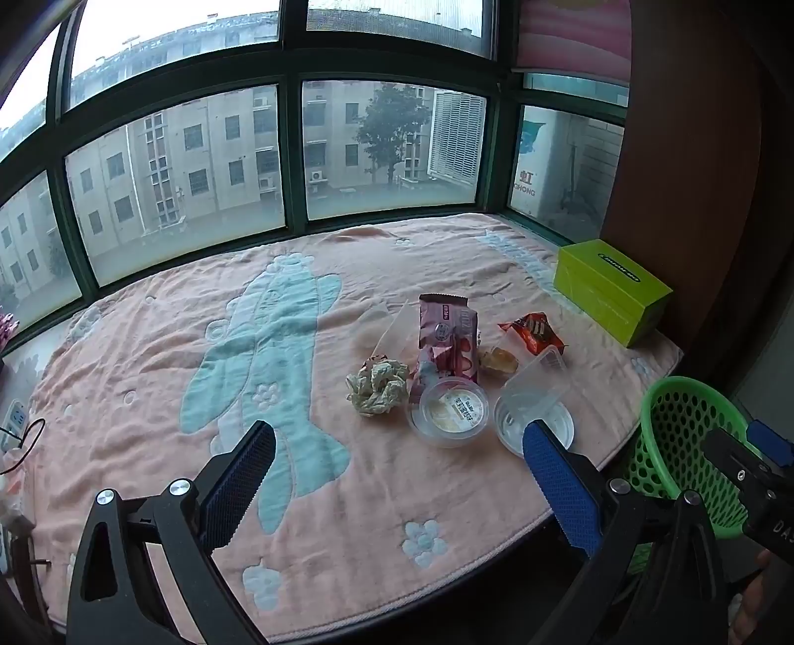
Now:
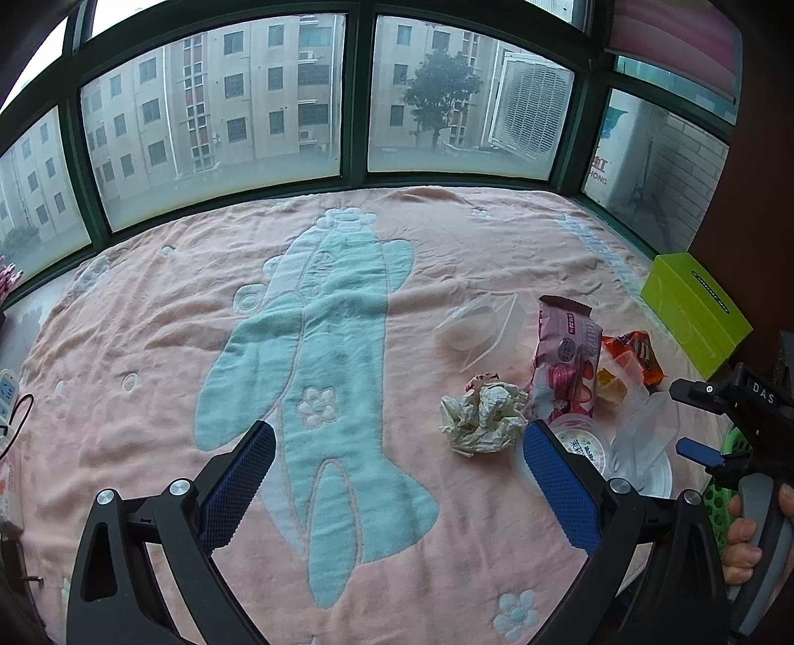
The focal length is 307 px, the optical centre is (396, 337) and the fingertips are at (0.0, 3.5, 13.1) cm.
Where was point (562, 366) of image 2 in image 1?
[440, 344]
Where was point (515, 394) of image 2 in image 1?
[397, 366]
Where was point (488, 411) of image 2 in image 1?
[374, 378]
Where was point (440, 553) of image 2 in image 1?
[352, 487]
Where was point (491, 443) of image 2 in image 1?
[382, 403]
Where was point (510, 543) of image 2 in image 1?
[409, 481]
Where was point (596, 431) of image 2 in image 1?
[475, 389]
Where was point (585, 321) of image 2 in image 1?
[460, 309]
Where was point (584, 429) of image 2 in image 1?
[463, 389]
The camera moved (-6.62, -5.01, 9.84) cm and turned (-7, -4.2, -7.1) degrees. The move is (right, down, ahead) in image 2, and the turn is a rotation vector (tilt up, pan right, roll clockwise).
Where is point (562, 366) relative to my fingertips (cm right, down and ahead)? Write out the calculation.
Same point in image 1: (440, 344)
Lens distortion: too large to triangulate
Depth: about 23.4 cm
Right of the camera: about 14.2 cm
Down from the camera: about 2.4 cm
From the fingertips = (right, down, depth) - fingertips = (14.2, 2.4, 23.4) - (0.0, 3.5, 13.1) = (14.2, -1.1, 10.3) cm
Would closing now pinch that exact spot? no
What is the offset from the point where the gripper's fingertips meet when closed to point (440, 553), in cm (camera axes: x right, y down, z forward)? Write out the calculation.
Same point in image 1: (352, 487)
Lens distortion: too large to triangulate
Depth: about 17.3 cm
Right of the camera: about 3.1 cm
Down from the camera: about 15.0 cm
From the fingertips = (right, down, depth) - fingertips = (3.1, 15.0, 17.3) - (0.0, 3.5, 13.1) = (3.1, 11.5, 4.2) cm
Would closing now pinch that exact spot? no
